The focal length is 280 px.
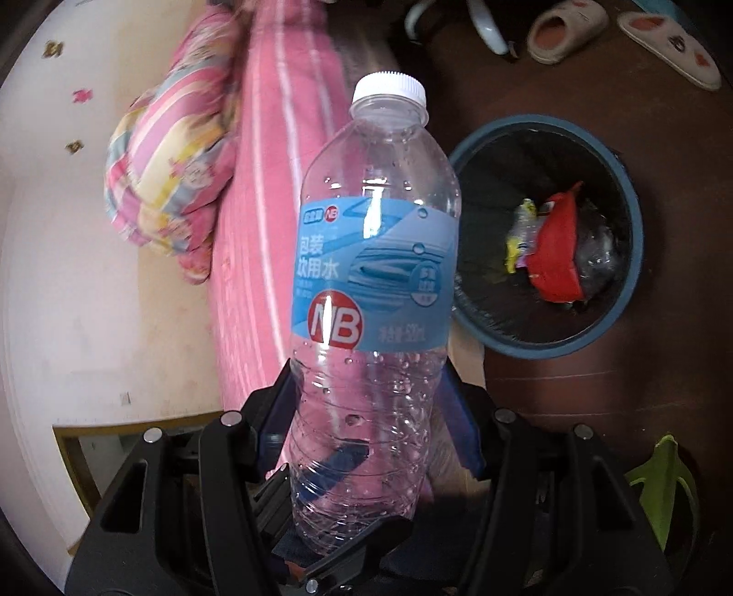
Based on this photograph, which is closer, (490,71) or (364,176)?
(364,176)

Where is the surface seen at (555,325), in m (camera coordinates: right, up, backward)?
(0.247, -0.040, -0.310)

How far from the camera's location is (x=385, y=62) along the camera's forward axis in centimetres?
50.9

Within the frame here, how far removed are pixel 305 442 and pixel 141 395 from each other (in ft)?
7.022

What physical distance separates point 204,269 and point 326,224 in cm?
128.9

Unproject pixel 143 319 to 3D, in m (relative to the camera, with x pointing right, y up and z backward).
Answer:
(-1.587, -0.175, -1.534)

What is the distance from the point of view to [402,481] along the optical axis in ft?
0.328

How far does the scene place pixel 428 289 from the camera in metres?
0.092

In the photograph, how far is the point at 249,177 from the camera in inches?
16.72

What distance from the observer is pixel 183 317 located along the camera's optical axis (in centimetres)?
170.5

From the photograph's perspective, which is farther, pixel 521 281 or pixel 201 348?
pixel 201 348

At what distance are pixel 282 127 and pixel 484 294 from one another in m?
0.412

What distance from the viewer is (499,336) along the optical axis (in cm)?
30.8

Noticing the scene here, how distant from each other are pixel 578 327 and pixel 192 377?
2.117 meters

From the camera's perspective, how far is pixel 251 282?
0.427 m

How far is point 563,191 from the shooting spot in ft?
1.196

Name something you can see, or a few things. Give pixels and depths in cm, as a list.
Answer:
- bottle (376, 274): 8.7 cm
